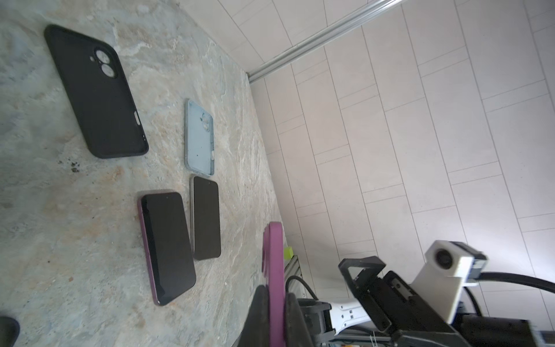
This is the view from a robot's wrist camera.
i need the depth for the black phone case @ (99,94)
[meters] Roughly 0.256 meters from the viewpoint.
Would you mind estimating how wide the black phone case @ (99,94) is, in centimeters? I'd put it at 8.5 centimeters.
